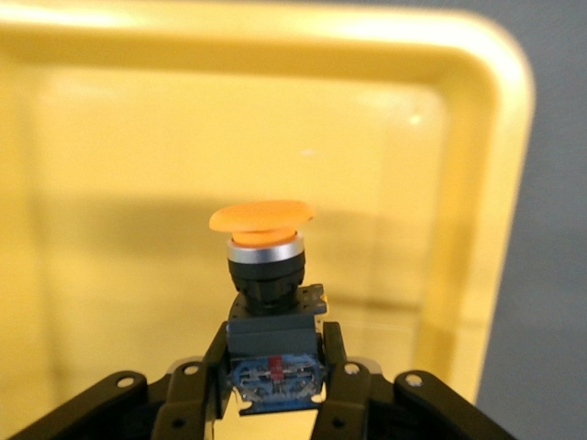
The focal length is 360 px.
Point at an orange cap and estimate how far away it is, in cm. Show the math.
Position in the image: (268, 224)
Opposite edges: (209, 226), (303, 222)
Span in the image = √((303 - 209)² + (226 - 222)²) = 94 px
Real span ≈ 3.5 cm
Depth = focal length × real span / span in the image = 360 × 3.5 / 94 = 13.4 cm
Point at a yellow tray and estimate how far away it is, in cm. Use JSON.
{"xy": [153, 115], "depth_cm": 18.0}
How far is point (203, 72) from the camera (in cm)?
17.4
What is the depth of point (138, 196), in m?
0.190
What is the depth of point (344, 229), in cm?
18.9
